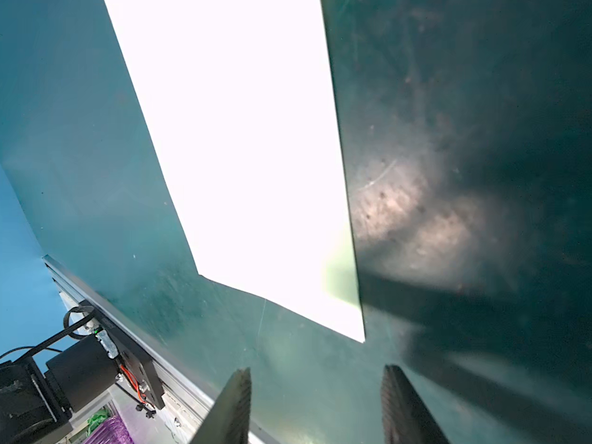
| fingertip-to-paper at (215,10) displacement | left by 2.6 cm, up by 9.4 cm, forward by 5.0 cm |
